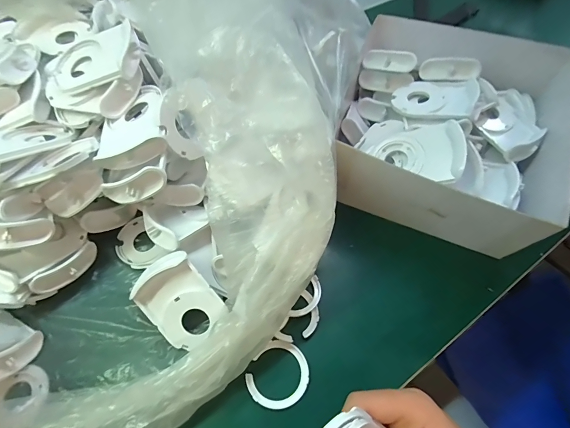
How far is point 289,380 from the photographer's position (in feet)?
0.93

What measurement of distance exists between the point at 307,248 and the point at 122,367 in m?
0.18

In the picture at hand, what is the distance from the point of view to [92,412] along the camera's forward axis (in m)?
0.23

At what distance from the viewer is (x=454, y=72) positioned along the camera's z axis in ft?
1.13

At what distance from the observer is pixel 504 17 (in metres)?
0.71

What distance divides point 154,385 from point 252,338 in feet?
0.25

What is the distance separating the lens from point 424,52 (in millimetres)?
405

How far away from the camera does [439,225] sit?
0.34 meters

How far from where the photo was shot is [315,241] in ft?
0.82

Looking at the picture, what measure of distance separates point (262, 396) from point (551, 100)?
0.40m

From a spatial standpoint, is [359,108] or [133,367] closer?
[133,367]

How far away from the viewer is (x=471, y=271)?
13.69 inches

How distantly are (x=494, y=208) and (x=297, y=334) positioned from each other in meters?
0.19

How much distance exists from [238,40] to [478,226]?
258 millimetres

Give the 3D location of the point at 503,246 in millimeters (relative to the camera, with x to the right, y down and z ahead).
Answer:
(206, 30, 322)

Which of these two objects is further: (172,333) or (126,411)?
(172,333)

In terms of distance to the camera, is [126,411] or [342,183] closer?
[126,411]

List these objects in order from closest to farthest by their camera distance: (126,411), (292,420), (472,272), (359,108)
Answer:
(126,411) → (292,420) → (472,272) → (359,108)

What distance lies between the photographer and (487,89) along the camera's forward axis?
336 millimetres

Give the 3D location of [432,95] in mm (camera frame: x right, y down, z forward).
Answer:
(148, -119, 345)

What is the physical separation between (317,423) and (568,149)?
31.6 cm

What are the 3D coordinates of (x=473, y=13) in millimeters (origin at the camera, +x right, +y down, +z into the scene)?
(312, -332, 566)

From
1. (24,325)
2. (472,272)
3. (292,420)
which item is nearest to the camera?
(292,420)
